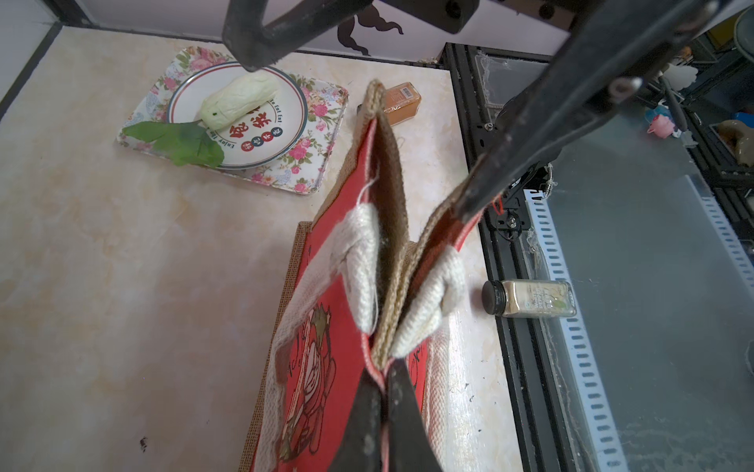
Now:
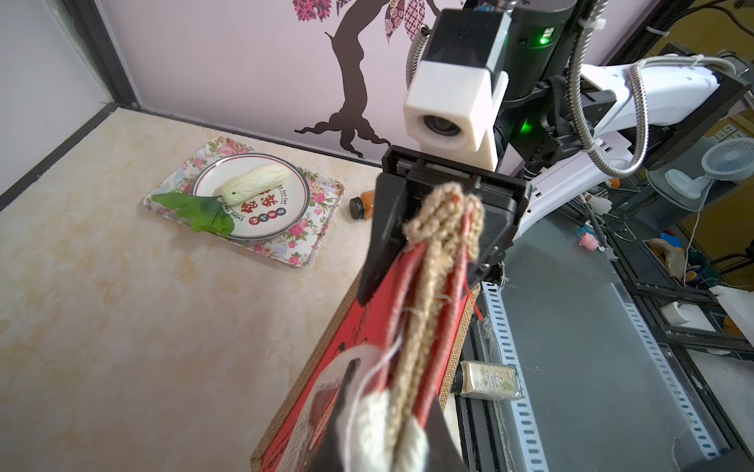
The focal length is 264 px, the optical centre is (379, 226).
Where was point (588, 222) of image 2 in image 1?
[662, 101]
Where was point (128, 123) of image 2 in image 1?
[80, 45]
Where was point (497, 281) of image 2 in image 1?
[543, 187]
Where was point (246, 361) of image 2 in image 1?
[264, 300]
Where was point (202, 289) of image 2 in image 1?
[203, 229]
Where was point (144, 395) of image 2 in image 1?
[166, 341]
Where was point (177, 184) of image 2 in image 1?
[152, 113]
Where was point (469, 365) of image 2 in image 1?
[513, 284]
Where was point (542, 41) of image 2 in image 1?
moved
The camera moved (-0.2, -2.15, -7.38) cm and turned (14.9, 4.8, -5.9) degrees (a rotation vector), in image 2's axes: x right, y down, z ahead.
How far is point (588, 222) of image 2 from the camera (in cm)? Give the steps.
Match in image 1: (662, 101)
Lens distortion: small, but non-square pixels can throw off triangulation
Estimated depth ≈ 77.8 cm
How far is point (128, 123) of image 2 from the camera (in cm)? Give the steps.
Match in image 1: (80, 45)
Lens distortion: small, but non-square pixels can throw off triangulation
Estimated depth ≈ 54.2 cm
